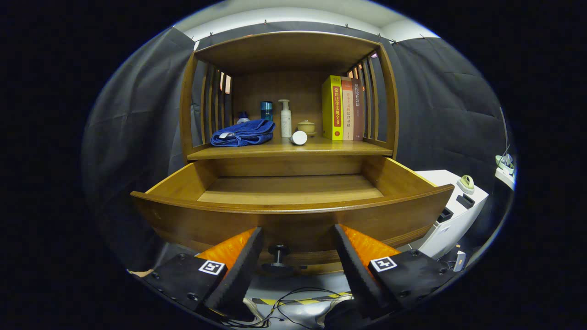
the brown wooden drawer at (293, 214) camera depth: 0.14 m
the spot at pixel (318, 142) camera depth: 0.43 m
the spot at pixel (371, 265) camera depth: 0.06 m
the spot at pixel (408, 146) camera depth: 0.80 m
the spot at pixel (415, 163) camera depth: 0.84 m
